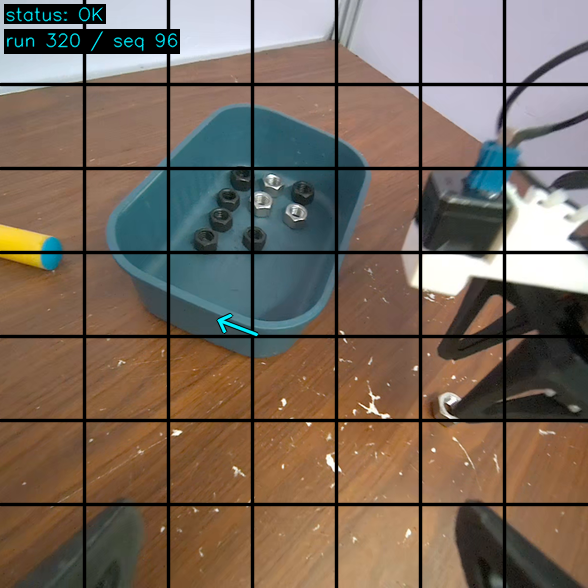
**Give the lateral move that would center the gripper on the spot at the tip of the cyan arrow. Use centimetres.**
left by 5

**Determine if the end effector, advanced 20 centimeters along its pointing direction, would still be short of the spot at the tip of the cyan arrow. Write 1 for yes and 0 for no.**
0

